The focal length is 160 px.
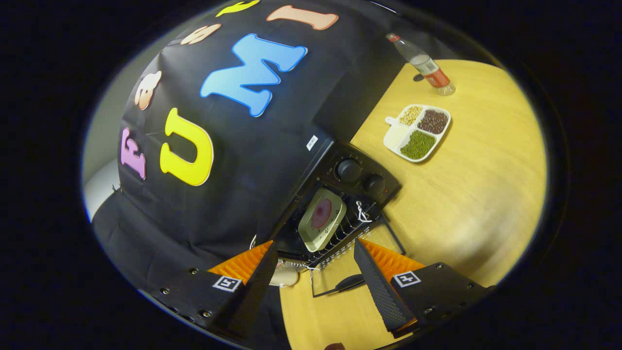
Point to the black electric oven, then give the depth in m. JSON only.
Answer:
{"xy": [359, 177], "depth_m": 0.251}

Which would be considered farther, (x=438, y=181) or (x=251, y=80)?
(x=251, y=80)

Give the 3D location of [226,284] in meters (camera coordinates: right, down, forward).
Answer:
(-0.047, 0.066, 0.056)

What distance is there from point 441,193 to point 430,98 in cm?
28.8

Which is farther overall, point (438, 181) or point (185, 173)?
point (185, 173)

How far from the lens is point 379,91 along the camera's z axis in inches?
17.43

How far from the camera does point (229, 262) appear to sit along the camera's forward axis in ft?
0.298

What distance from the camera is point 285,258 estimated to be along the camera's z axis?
321 millimetres

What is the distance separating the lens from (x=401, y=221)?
0.254m

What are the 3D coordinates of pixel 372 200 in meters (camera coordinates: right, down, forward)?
(0.120, 0.048, 0.287)

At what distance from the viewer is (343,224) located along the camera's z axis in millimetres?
306

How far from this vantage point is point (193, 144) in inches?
17.12

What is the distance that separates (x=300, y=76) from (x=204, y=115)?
0.355m

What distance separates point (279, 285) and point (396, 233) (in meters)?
0.443

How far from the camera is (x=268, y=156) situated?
1.703 feet

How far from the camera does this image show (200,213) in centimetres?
58.3

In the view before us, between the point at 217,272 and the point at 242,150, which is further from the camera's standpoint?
the point at 242,150

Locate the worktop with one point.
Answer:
(476, 194)

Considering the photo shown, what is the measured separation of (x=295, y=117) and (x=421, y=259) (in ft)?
1.725
